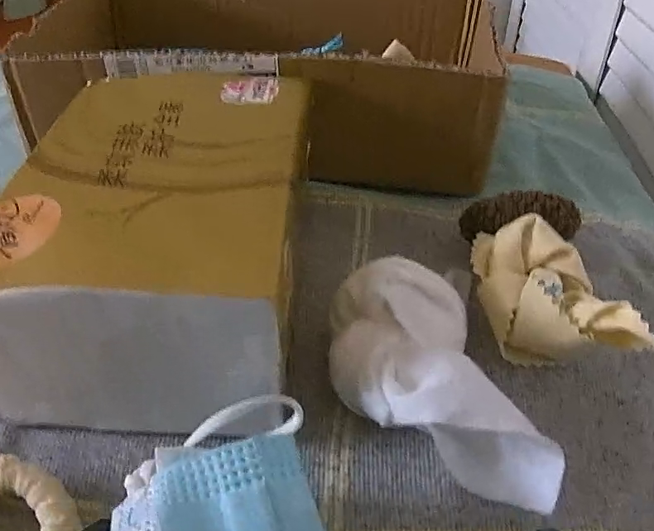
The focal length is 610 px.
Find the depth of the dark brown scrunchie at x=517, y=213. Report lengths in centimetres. 20.6 cm.
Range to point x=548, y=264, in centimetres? 19.0 cm.
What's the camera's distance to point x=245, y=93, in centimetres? 21.9 cm.
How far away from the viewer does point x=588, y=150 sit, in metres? 0.314 m.
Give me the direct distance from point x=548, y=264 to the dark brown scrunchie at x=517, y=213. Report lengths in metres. 0.024 m.
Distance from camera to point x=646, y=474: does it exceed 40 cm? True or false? False.
